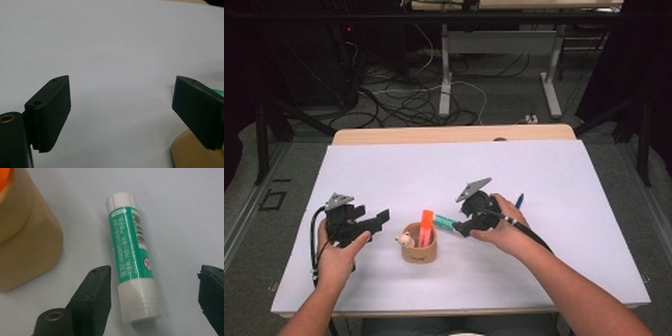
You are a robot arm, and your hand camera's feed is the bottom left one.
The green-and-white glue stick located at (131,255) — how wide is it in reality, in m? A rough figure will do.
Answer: It measures about 0.02 metres.
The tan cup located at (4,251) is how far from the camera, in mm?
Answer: That's 100 millimetres.
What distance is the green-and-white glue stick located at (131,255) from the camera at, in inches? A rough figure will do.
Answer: The camera is 5 inches from the green-and-white glue stick located at (131,255).
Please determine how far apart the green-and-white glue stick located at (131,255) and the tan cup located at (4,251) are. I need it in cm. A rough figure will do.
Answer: Looks like 7 centimetres.
